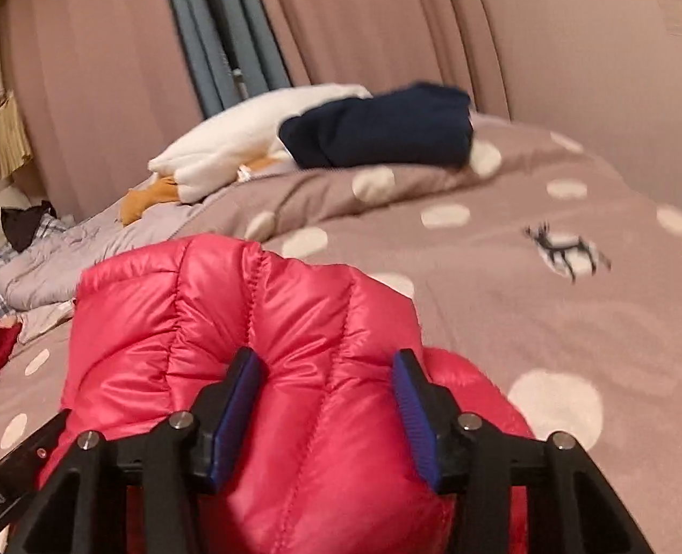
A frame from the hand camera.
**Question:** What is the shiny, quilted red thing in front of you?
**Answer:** A puffer garment, likely a jacket.

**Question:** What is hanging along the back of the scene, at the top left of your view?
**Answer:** Curtains are hanging there.

**Question:** What's the distance to the spot at pixel (65, 232) from the camera position? Roughly is fine.
**Answer:** 93 cm

**Question:** The folded navy garment @ (383, 131) or the red puffer jacket @ (308, 408), farther from camera?
**Answer:** the folded navy garment

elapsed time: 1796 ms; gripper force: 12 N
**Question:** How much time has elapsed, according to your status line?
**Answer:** 1796 ms

**Question:** Please give distance of the spot at pixel (559, 246) from the red puffer jacket @ (308, 408). Roughly is fine.
**Answer:** 31 cm

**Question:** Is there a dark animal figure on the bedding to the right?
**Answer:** Yes, a dark animal figure with antlers is on the bedding.

